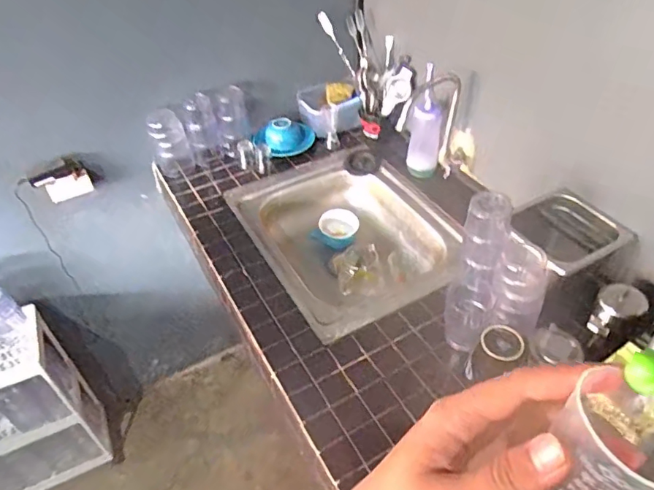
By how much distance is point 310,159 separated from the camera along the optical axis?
1317 mm

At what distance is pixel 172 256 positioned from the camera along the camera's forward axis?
61.70 inches

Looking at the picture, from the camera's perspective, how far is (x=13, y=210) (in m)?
1.332

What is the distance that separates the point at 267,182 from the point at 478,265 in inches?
23.21

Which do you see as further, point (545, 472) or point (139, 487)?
point (139, 487)

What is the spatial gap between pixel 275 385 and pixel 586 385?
682mm

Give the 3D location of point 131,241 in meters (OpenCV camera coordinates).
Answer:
(-0.559, -0.011, 1.429)

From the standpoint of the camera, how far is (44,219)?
120.7 centimetres

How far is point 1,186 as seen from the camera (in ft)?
4.118

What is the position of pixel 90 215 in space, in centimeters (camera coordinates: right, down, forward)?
(-61.1, -7.6, 129.2)

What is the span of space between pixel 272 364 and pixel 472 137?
684mm

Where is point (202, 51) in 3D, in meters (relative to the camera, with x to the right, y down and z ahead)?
(-0.337, -0.522, 1.340)

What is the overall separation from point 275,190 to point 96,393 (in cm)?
97.6

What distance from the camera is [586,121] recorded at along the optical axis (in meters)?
1.068

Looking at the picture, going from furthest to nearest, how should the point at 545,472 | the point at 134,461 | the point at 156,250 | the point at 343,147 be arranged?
1. the point at 134,461
2. the point at 156,250
3. the point at 343,147
4. the point at 545,472

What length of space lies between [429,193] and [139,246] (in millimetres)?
843

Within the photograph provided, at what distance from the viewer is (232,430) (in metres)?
1.720

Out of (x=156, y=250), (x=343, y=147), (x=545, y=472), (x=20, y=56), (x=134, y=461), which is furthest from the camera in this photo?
(x=134, y=461)

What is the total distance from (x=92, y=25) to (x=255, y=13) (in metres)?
0.469

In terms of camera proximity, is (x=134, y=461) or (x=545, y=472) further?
(x=134, y=461)

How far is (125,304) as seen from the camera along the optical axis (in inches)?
61.66

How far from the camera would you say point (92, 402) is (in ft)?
5.398

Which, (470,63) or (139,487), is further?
(139,487)
